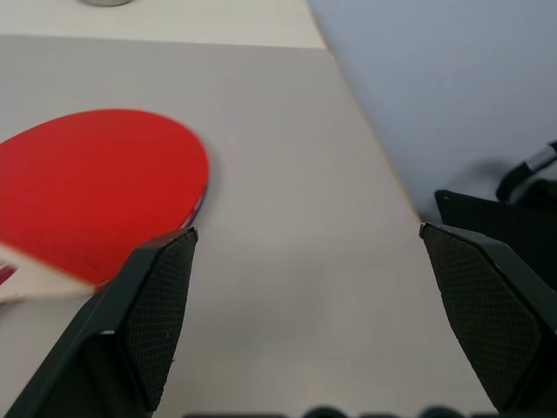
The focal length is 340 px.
camera to pixel x=448, y=235 distance pls
In centimetres, please. 9.0 centimeters.
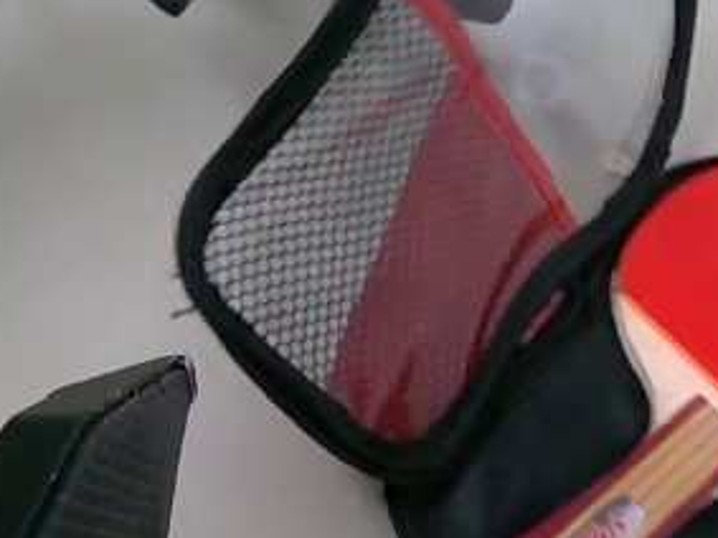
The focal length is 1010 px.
camera to pixel x=11, y=11 distance pls
In centimetres, please. 37.5 centimeters.
